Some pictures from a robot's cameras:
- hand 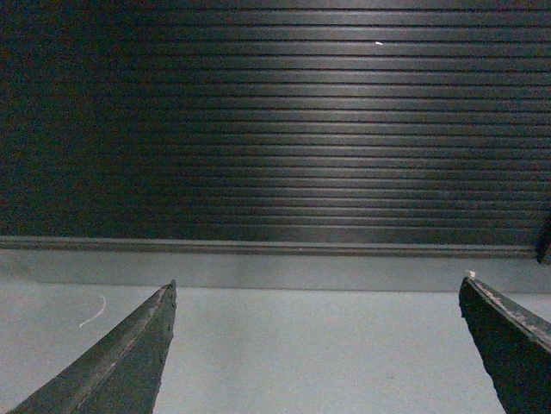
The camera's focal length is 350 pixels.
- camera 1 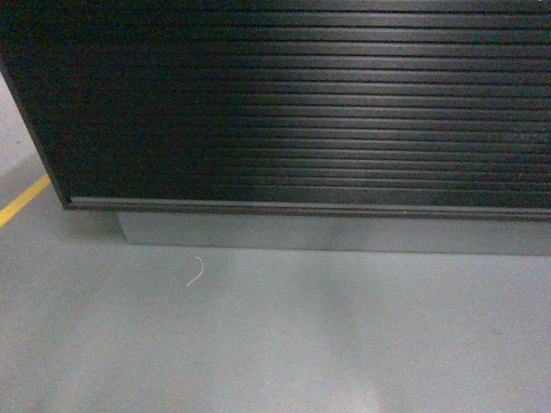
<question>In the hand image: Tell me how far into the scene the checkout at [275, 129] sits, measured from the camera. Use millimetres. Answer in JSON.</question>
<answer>{"result_mm": 630}</answer>
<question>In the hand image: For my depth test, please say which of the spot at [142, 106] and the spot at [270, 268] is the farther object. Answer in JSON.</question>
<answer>{"result": "spot at [270, 268]"}</answer>
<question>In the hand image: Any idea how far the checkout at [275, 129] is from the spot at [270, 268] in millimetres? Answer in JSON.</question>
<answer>{"result_mm": 314}</answer>
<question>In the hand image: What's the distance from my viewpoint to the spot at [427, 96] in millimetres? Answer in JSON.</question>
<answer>{"result_mm": 599}</answer>
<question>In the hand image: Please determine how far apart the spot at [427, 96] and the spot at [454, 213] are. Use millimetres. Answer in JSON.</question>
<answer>{"result_mm": 250}</answer>
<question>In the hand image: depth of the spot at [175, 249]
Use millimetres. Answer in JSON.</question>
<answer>{"result_mm": 764}</answer>
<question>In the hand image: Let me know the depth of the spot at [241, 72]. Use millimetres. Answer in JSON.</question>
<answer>{"result_mm": 589}</answer>
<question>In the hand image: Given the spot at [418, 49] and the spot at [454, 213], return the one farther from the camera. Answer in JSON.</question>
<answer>{"result": "spot at [454, 213]"}</answer>
